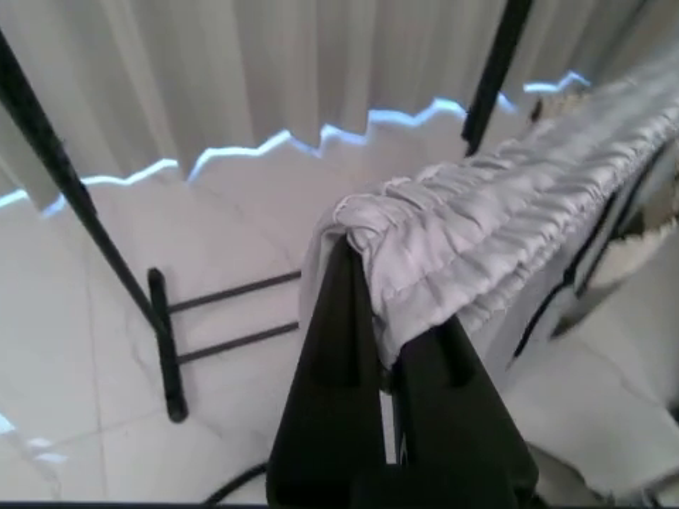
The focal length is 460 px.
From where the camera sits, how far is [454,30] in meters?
1.424

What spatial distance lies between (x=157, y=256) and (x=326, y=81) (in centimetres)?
70.5

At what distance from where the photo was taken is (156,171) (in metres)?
1.426

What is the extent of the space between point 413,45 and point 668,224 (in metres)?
0.909

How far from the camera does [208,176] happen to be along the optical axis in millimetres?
1434

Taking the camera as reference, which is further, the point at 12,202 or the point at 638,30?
the point at 638,30

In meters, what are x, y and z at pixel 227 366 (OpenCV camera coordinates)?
(-0.264, 0.267, 1.075)

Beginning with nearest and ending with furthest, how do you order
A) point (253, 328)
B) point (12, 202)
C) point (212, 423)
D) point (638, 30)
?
point (212, 423), point (253, 328), point (12, 202), point (638, 30)

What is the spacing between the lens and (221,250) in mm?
1273

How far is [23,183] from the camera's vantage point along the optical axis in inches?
48.52

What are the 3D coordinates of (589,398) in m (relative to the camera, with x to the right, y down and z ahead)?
(0.587, 0.338, 1.074)

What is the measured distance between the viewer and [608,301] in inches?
48.42

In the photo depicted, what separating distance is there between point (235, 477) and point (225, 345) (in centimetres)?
29.7

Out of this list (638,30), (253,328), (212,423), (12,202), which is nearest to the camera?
(212,423)

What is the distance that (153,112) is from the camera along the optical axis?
125.2 cm

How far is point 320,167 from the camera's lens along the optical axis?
4.868 feet

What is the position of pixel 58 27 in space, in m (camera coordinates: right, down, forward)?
(-0.637, -0.516, 1.025)

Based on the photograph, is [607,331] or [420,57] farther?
[420,57]

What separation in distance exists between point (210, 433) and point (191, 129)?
857 mm

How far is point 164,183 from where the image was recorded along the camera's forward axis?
1408 mm

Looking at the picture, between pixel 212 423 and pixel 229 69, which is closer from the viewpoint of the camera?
pixel 212 423

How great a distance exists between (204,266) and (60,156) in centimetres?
62.8

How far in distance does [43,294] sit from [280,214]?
2.168 feet
